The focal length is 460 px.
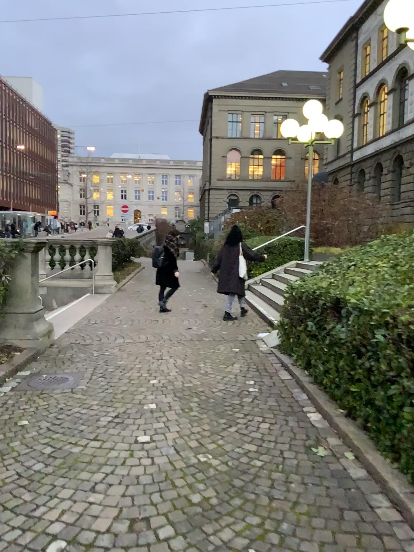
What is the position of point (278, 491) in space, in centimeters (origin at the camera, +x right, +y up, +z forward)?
(41, -127, 261)

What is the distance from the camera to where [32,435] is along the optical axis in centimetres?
336

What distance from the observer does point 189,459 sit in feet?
9.78

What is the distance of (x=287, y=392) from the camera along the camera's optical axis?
4.22 m

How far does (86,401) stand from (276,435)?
1.70 meters

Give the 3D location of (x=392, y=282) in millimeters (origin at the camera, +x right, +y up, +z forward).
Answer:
(1458, -98, 3570)

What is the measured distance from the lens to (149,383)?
4.43 metres

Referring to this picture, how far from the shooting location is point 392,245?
4828mm

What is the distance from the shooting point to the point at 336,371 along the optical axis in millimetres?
3787

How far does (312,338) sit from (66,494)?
2763mm

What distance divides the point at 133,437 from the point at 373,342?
1826 millimetres

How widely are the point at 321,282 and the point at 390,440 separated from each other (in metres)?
2.12

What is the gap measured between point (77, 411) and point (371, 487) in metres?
2.31

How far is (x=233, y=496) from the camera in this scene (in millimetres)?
2568

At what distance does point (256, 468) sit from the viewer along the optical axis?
2871mm

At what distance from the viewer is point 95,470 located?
284 centimetres

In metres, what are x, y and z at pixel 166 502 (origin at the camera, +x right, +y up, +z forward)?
(-0.22, -1.28, 2.51)
